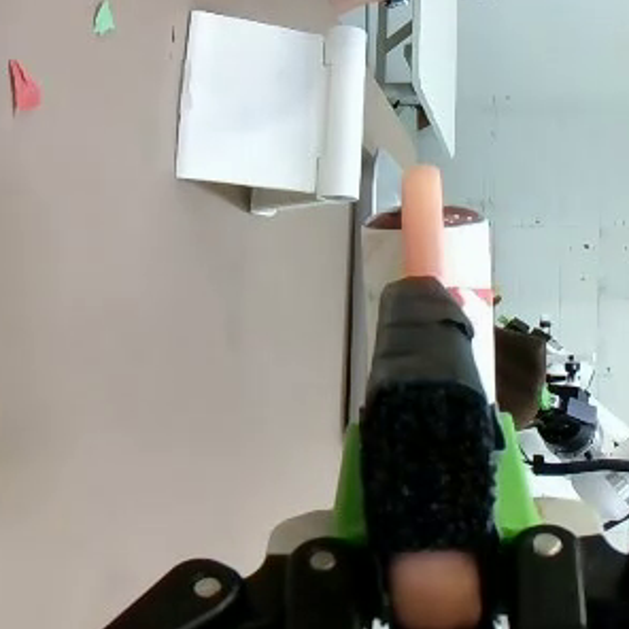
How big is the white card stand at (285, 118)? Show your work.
Real span ≈ 10.9 cm
Opposite edges: (182, 107), (361, 126)
Apparent span = √((361 − 182)² + (126 − 107)²) = 180 px
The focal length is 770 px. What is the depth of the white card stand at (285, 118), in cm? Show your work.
Depth = focal length × real span ÷ apparent span = 770 × 10.9 ÷ 180 = 46.6 cm
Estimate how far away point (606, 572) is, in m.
0.101
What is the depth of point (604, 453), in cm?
116.9
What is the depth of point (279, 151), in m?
0.452
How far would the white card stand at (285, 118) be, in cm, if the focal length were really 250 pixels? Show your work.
Depth = focal length × real span ÷ apparent span = 250 × 10.9 ÷ 180 = 15.1 cm
